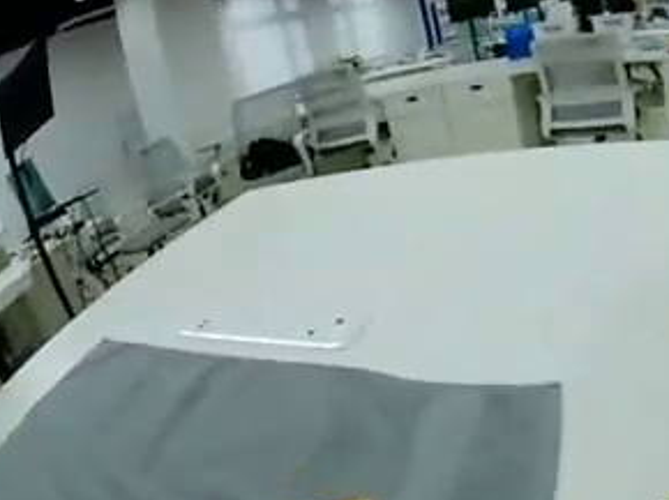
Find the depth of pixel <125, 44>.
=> 4.314 meters, roughly.
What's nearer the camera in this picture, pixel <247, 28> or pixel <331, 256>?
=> Pixel <331, 256> is the nearer one.
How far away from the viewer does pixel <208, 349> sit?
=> Roughly 0.568 meters from the viewpoint.
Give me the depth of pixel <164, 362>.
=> It's roughly 0.579 meters from the lens.
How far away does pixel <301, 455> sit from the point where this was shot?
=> Estimated at 0.352 meters.
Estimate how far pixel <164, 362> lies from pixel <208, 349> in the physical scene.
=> 0.068 meters
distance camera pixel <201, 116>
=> 4.469 meters from the camera.
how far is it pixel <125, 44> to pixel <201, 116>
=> About 1.198 meters, straight-line.
